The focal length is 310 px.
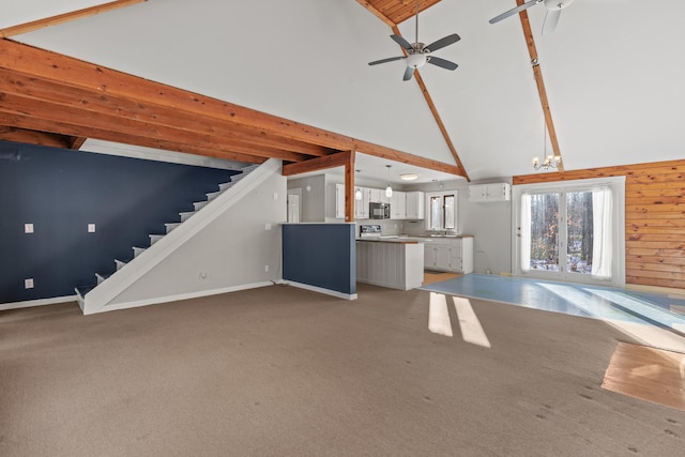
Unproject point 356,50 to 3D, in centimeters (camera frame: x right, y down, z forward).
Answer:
(21, -260, 459)

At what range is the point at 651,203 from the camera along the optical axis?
19.5 ft

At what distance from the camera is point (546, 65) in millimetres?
4727

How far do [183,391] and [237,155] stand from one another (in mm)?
4700

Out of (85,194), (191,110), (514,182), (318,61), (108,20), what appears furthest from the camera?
(514,182)

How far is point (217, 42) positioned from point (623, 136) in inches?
259

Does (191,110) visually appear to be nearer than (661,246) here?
Yes

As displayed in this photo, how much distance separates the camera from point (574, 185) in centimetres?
682

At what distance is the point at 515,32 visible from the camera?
448cm

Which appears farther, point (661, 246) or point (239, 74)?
point (661, 246)

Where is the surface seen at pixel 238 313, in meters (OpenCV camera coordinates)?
(-1.47, 1.19, 4.40)

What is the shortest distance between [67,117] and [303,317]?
377cm

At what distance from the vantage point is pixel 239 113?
152 inches

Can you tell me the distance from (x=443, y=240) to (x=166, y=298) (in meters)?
6.25

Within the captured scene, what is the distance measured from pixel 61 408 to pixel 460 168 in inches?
312

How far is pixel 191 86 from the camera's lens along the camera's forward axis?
3.42 metres

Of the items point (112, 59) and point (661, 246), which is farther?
point (661, 246)

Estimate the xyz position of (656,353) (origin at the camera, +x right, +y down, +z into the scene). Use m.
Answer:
(3.05, 1.21, 3.04)

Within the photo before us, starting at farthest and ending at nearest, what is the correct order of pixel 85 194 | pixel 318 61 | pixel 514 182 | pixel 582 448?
pixel 514 182
pixel 85 194
pixel 318 61
pixel 582 448

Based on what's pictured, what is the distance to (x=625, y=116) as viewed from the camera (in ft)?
16.7

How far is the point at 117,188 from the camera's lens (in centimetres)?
544

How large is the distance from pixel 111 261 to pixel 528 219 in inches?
340

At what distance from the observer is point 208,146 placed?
5.17 meters
